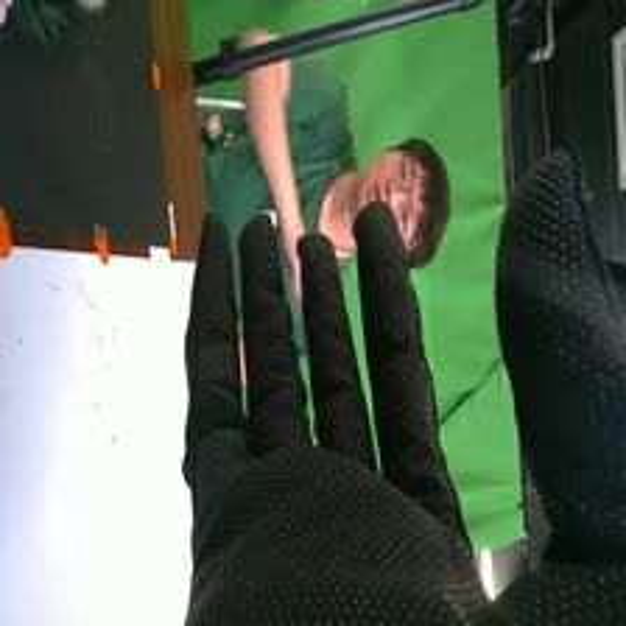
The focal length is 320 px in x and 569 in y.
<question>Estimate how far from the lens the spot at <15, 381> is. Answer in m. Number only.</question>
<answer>0.178</answer>
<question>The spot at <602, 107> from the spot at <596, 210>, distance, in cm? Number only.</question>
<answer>37.3</answer>
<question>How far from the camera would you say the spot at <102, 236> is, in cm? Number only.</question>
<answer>25.7</answer>
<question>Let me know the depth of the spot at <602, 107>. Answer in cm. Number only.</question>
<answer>202.2</answer>
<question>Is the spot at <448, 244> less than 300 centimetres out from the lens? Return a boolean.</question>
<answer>true</answer>
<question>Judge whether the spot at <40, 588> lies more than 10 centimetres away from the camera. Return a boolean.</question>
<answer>true</answer>
